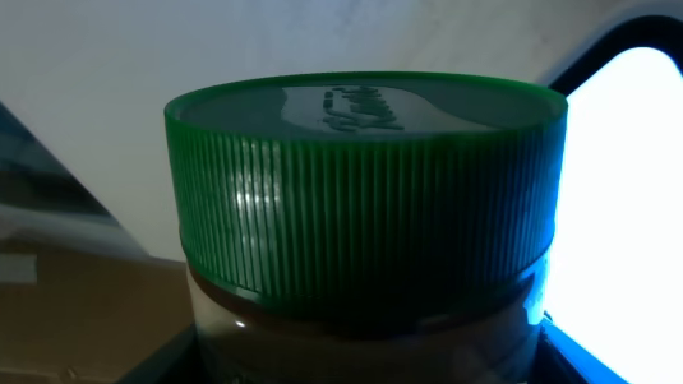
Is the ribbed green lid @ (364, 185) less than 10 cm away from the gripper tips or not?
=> Yes.
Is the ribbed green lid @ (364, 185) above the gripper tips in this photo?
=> Yes.
